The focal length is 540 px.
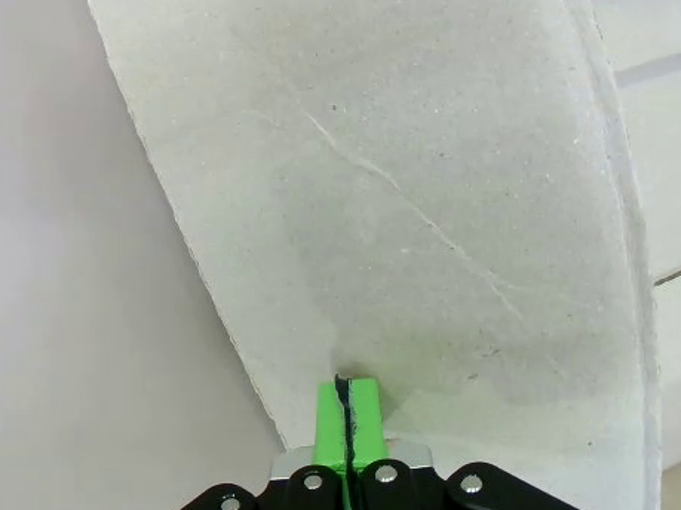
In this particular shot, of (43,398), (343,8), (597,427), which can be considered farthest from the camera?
(43,398)

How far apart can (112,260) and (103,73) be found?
7.5 centimetres

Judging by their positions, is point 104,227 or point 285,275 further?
point 104,227

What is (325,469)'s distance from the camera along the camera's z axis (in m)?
0.103

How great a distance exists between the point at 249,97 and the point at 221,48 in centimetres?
1.4

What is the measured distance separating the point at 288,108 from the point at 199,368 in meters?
0.137

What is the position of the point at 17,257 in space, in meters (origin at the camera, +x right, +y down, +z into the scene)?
(-0.139, 0.001, 0.203)

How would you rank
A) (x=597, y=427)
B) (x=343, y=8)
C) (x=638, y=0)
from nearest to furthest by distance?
(x=343, y=8) → (x=597, y=427) → (x=638, y=0)

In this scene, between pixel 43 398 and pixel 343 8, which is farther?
pixel 43 398

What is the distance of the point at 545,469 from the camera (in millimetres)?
144

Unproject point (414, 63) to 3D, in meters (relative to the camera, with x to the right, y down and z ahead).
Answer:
(0.016, -0.042, 0.111)

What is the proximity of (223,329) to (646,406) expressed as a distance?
160mm

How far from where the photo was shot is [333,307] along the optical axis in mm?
143

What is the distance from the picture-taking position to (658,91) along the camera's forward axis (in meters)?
0.188

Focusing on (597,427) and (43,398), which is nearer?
(597,427)

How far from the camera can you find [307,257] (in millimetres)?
140

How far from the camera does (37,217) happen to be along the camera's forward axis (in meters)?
0.198

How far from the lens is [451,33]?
0.106 meters

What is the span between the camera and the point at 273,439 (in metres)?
0.234

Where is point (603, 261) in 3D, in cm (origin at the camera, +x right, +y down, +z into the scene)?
(6.1, 0.1, 11.5)

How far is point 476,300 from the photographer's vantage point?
13.0cm

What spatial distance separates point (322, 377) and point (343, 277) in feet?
0.112

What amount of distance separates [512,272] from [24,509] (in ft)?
0.967
